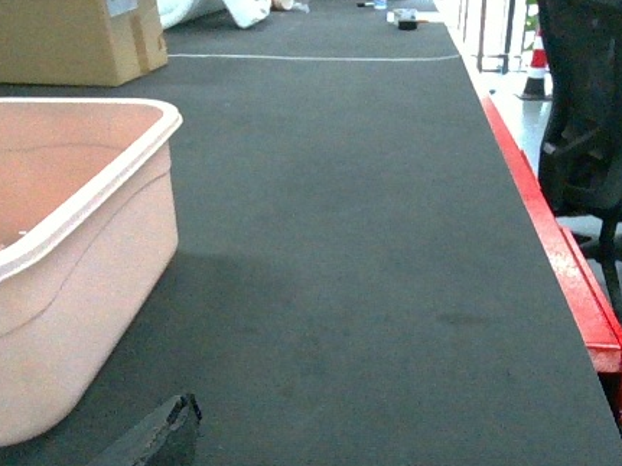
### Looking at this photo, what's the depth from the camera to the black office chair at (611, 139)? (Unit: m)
It's 1.545 m away.

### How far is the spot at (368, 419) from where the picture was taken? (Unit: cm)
I'd say 38.7 cm.

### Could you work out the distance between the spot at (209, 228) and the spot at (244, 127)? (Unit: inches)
~15.2 in

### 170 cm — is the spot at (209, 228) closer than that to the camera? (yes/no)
Yes.

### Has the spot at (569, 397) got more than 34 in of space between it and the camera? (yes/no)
No.

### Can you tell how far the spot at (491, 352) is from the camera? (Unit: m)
0.439 m.

